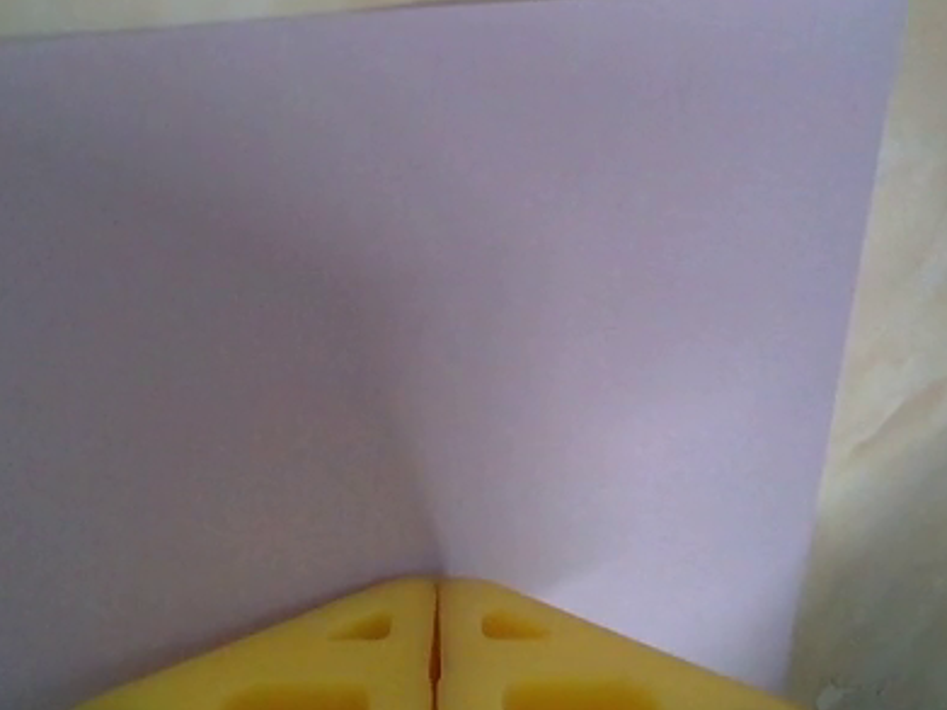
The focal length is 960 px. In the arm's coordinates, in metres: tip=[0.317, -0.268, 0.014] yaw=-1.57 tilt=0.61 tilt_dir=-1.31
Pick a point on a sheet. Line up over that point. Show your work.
Sheet: pixel (347, 291)
Spot straight below the gripper: (432, 621)
Gap right in the picture ≈ -0.009 m
Gap up in the picture ≈ 0.036 m
Picture right, in the arm's axes = (cos(yaw), sin(yaw)) = (cos(-1.57), sin(-1.57)) = (0.001, -1.000)
Picture up, in the arm's axes = (-sin(yaw), cos(yaw)) = (1.000, 0.001)
Move = gap right · picture right + gap up · picture up = -0.009 · (0.001, -1.000) + 0.036 · (1.000, 0.001) = (0.036, 0.009) m
Goal = tip + move = (0.317, -0.268) + (0.036, 0.009) = (0.353, -0.259) m
Length of the move = √(0.036² + 0.009²) = 0.037 m
Lined up to begin with (within 0.02 m)? 0.037 ≥ 0.02, so no
